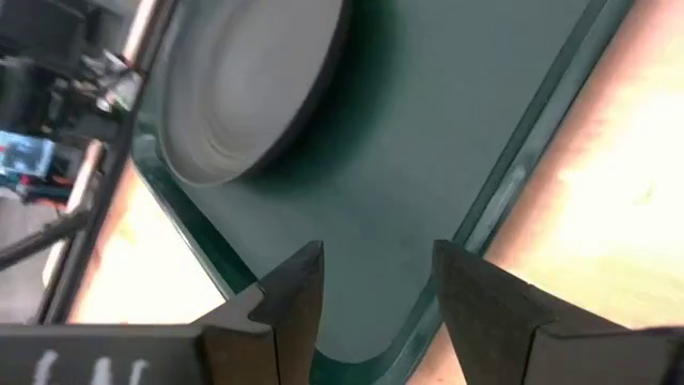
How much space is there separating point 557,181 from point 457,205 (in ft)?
0.150

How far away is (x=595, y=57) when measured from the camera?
0.142 metres

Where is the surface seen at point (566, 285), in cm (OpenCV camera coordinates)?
(9.3, 3.8, 14.2)

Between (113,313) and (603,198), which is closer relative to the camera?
(603,198)

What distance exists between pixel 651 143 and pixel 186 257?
13.45 inches

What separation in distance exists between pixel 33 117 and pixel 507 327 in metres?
0.494

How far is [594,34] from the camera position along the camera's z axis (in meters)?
0.141

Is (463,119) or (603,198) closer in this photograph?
(603,198)

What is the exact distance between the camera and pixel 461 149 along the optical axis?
0.596 ft

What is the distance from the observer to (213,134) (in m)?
0.330

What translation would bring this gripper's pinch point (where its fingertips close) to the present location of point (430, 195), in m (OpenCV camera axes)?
(0.037, -0.017, 0.079)

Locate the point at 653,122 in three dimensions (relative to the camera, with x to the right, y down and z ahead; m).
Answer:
(0.121, -0.027, 0.133)

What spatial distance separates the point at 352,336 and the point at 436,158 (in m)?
0.113

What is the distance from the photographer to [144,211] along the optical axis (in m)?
0.392

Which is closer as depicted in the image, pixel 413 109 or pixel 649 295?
pixel 649 295

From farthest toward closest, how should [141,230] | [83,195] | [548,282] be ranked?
1. [83,195]
2. [141,230]
3. [548,282]

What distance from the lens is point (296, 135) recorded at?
0.245m

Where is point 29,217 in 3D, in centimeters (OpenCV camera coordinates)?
(-238.4, 19.0, 260.0)

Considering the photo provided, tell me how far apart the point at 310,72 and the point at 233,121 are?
9.5 cm

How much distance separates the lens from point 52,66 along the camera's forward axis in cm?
39.8

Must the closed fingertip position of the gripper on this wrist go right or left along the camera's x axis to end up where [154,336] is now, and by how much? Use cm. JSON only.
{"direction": "left", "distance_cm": 3.0}

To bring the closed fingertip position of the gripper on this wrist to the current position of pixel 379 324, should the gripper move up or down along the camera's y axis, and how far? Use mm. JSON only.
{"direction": "down", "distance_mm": 55}

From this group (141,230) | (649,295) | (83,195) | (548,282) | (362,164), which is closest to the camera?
(649,295)

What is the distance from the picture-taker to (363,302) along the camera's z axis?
201 millimetres

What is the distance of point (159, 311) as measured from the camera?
33.9cm

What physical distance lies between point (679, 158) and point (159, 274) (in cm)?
39.6

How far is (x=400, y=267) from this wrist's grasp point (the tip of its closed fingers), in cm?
8.8
